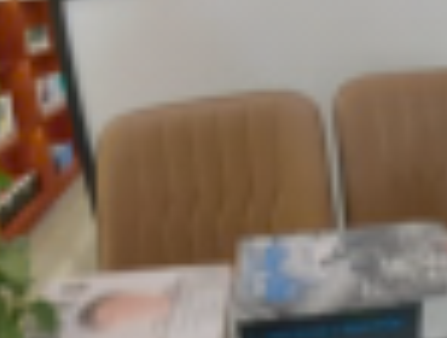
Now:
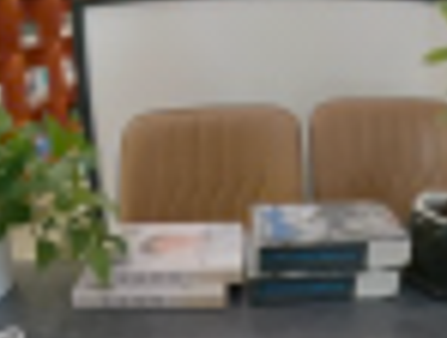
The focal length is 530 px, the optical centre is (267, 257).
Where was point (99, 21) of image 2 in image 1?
[82, 10]
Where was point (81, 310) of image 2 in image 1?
out of view
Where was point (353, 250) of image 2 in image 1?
[396, 315]
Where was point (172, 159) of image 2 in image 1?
[158, 169]
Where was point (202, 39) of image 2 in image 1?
[201, 19]
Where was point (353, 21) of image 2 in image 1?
out of view
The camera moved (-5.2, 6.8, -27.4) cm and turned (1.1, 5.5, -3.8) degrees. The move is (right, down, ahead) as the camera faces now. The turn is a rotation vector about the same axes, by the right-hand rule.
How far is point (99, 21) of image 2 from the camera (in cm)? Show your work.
Same point in image 1: (82, 10)
Lens distortion: too large to triangulate
Estimated depth: about 153.1 cm
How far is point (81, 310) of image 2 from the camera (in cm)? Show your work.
Same point in image 1: out of view, so can't triangulate
Estimated depth: about 69.3 cm
